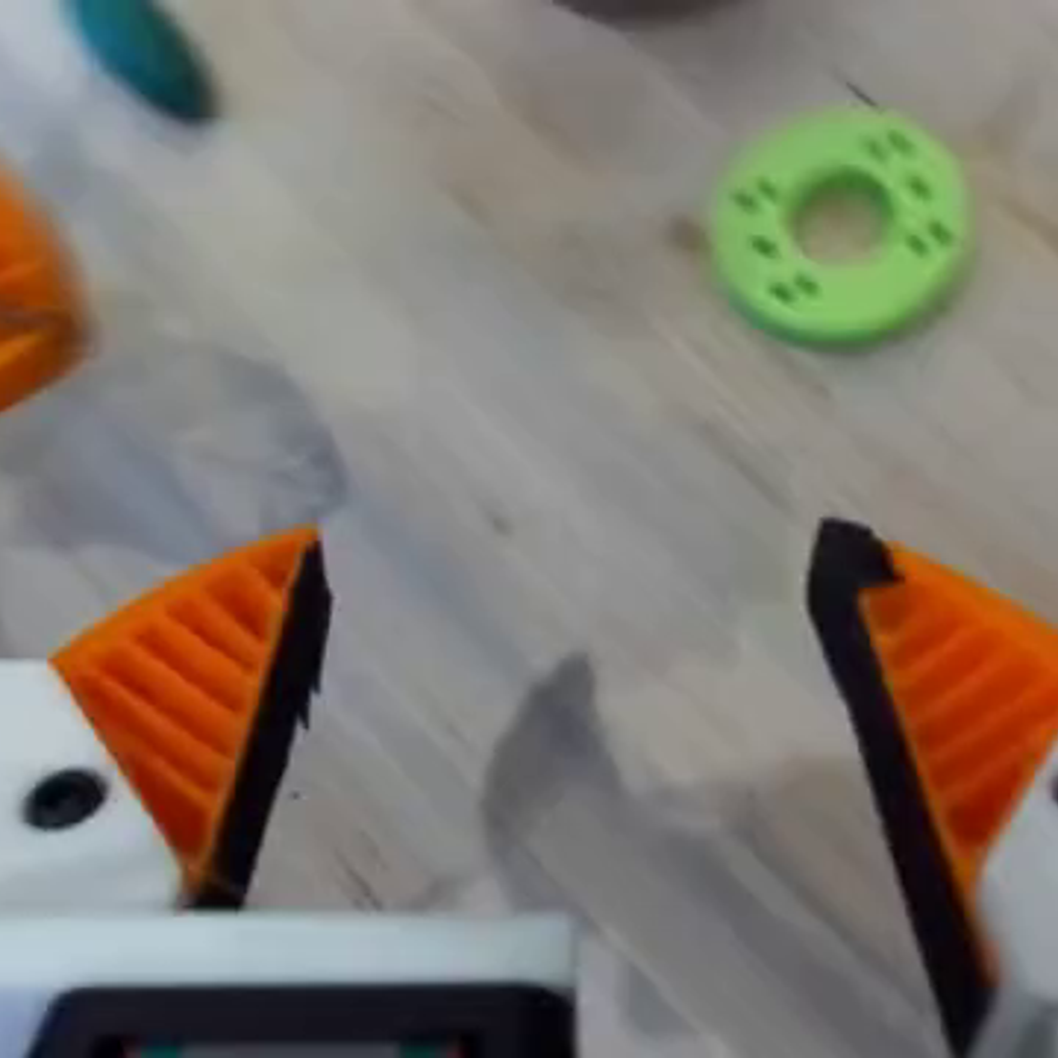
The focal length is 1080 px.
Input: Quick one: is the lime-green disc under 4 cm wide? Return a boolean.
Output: False
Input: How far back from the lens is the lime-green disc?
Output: 37.4 cm
